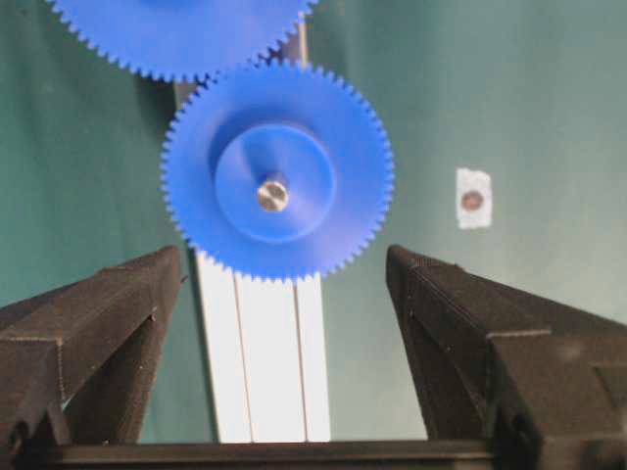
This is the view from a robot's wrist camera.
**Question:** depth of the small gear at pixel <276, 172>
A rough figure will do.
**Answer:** The depth is 26cm.

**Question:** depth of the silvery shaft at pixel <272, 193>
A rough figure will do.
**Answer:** The depth is 24cm.

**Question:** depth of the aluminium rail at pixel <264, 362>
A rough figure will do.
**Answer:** The depth is 34cm.

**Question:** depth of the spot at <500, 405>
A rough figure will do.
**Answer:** The depth is 9cm.

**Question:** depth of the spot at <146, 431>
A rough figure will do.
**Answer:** The depth is 37cm.

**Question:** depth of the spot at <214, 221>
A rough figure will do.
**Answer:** The depth is 28cm.

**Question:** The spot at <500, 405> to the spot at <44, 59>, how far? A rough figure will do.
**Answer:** It's about 29cm.

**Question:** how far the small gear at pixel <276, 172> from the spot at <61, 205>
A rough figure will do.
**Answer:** roughly 14cm

